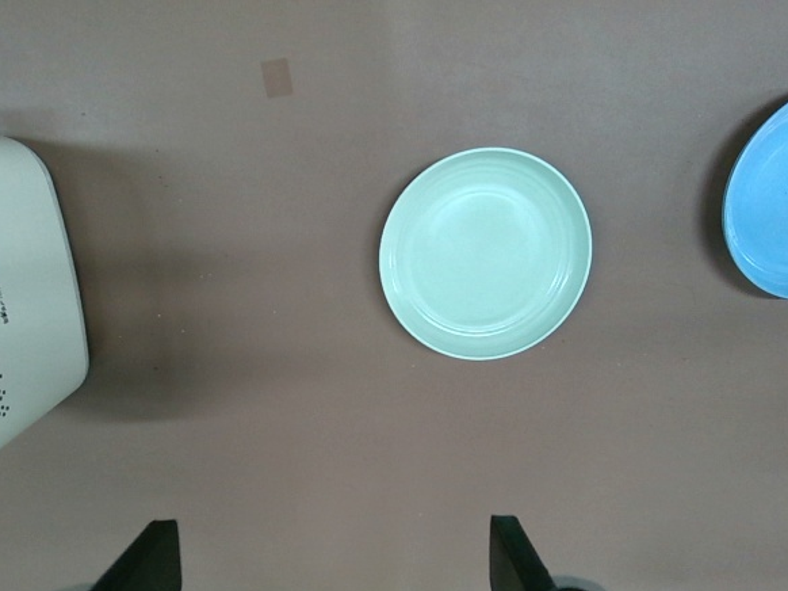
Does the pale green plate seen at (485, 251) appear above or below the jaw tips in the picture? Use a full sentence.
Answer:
In the picture, the pale green plate seen at (485, 251) is above the jaw tips.
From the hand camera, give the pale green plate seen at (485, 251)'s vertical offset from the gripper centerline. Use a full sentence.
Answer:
In the gripper frame, the vertical correction needed to align with the pale green plate seen at (485, 251) is 10.8 cm up.
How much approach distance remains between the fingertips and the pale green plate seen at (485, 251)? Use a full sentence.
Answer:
Along the gripper's pointing direction, the pale green plate seen at (485, 251) lies ahead of the fingertips by 34.8 cm.
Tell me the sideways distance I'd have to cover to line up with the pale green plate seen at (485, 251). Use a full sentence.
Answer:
Seen from the wrist camera, the pale green plate seen at (485, 251) is offset from the fingertips by 11.8 cm to the right.
